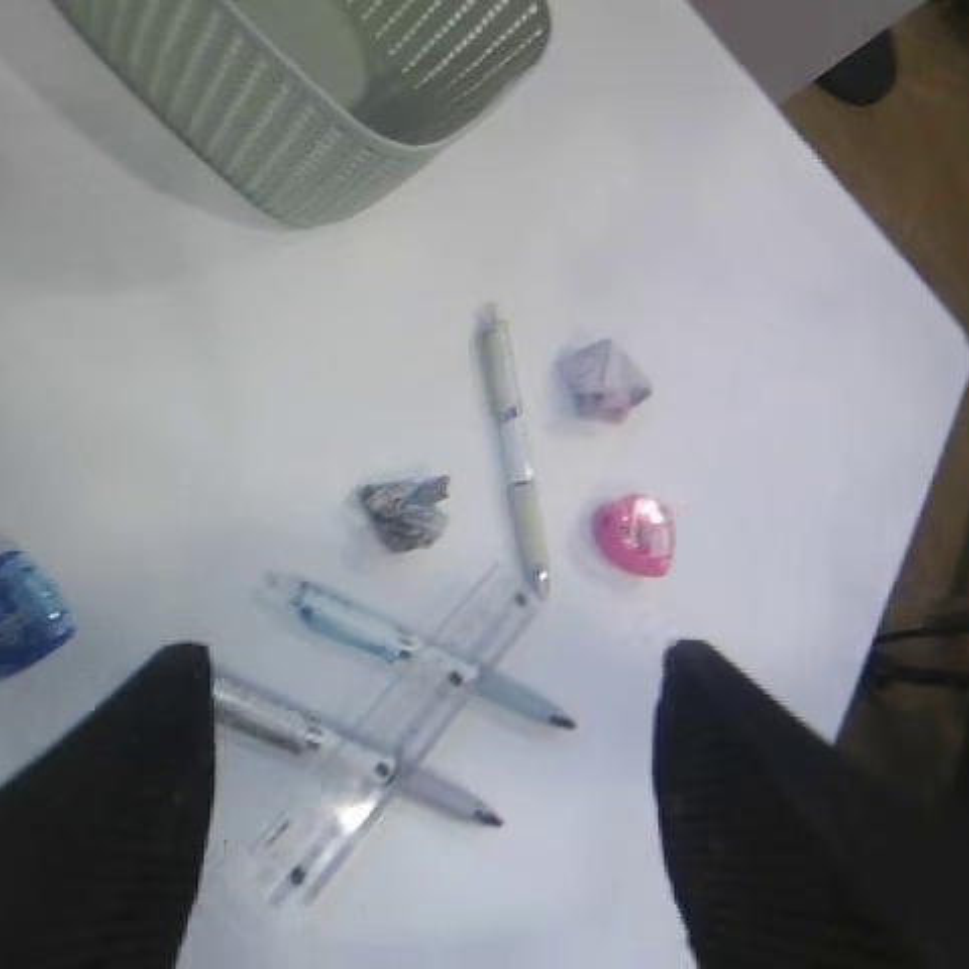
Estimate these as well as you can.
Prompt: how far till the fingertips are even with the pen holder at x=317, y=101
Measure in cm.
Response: 28.1 centimetres

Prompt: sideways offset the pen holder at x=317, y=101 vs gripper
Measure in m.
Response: left by 0.041 metres

